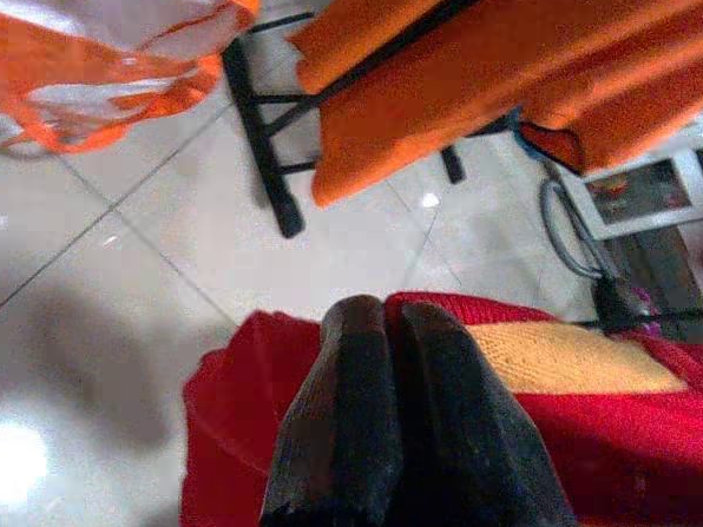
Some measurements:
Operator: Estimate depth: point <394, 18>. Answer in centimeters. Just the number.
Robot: 59.7
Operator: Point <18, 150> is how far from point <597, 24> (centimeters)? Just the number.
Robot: 65.6
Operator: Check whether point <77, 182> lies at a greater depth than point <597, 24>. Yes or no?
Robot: Yes
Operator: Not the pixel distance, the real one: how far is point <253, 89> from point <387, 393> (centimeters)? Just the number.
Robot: 84.7
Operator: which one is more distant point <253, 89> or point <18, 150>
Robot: point <253, 89>
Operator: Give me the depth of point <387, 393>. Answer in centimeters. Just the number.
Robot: 6.2
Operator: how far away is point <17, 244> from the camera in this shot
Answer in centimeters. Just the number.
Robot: 56.5
